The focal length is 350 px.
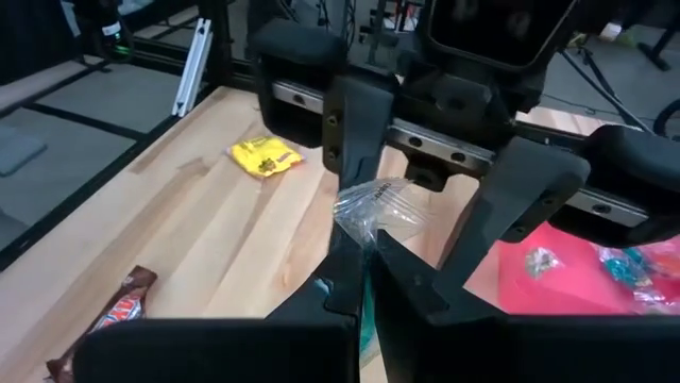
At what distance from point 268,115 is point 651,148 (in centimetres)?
16.3

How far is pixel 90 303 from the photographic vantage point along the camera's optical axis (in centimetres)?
29.6

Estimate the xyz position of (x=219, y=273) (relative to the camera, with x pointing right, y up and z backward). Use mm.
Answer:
(-113, -80, -330)

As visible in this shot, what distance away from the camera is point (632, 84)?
9.132 ft

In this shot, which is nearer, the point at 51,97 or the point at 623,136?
the point at 623,136

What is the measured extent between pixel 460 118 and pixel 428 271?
0.302 feet

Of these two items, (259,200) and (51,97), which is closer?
(259,200)

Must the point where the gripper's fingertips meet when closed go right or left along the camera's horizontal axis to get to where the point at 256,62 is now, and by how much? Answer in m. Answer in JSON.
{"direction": "left", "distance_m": 0.048}

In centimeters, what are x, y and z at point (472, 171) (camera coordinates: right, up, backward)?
(6.2, 0.8, -16.0)

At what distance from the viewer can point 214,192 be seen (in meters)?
0.409

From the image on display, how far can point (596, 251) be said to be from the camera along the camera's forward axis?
1.291 ft

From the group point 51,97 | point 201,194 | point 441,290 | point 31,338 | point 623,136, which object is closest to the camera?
point 441,290

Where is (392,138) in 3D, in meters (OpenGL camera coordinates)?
(0.025, 0.024, -0.161)

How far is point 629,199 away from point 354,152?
113mm

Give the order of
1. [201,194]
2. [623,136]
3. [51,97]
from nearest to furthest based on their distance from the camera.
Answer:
[623,136]
[201,194]
[51,97]

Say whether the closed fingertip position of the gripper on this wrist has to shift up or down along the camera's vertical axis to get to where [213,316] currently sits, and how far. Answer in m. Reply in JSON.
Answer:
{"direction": "down", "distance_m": 0.091}

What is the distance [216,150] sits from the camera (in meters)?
0.465

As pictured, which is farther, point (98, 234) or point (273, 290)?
point (98, 234)

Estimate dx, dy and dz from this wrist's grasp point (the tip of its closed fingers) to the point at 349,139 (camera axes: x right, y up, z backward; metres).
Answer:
(-0.006, 0.038, -0.028)

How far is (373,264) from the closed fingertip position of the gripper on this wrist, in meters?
0.017

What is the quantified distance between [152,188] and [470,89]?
1.237ft

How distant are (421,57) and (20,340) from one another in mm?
354

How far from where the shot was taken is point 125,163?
42.9 cm

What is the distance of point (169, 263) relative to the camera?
0.333 m

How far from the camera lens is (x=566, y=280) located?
0.364m

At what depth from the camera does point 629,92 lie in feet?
8.768

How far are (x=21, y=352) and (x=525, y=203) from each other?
1.180 ft
